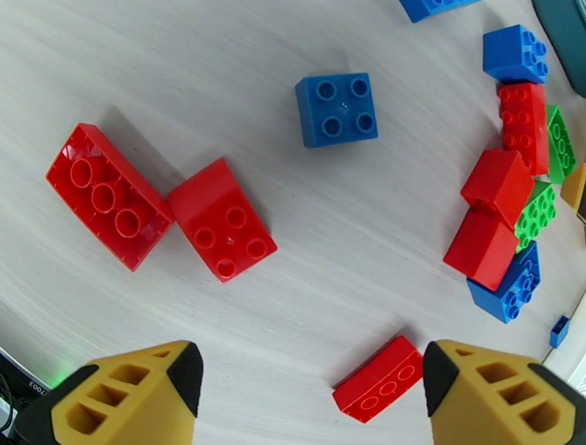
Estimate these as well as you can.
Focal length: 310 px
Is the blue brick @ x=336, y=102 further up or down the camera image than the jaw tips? Up
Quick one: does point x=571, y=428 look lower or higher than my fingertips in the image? Lower
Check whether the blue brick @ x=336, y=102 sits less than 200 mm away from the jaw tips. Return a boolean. True
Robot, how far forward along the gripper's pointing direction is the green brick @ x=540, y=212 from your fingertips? 108 mm
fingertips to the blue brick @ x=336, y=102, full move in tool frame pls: 14 mm to the right, 71 mm up, 82 mm forward
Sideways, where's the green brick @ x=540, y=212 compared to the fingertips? 188 mm to the right
